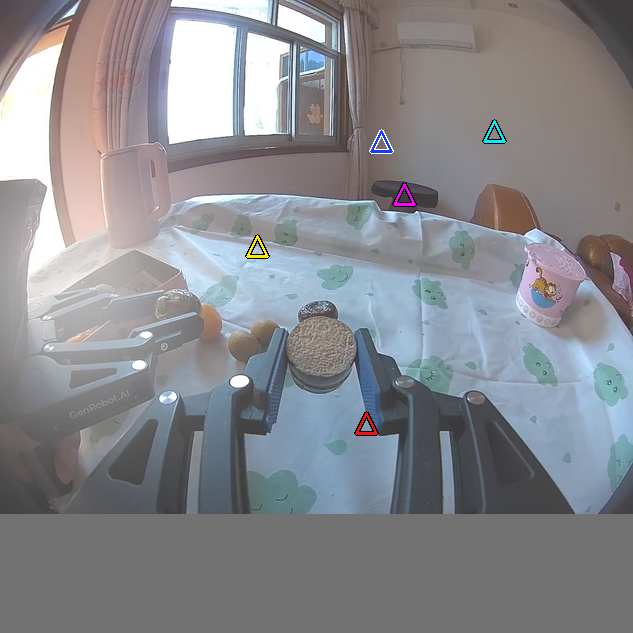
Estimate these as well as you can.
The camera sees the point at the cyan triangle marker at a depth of 1.5 metres.
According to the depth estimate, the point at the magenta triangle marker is 1.8 metres from the camera.
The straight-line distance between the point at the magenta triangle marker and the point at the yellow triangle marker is 1.7 metres.
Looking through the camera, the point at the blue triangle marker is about 2.2 metres away.
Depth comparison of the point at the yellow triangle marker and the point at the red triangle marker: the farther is the point at the yellow triangle marker.
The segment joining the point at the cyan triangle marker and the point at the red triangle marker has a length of 2.5 metres.
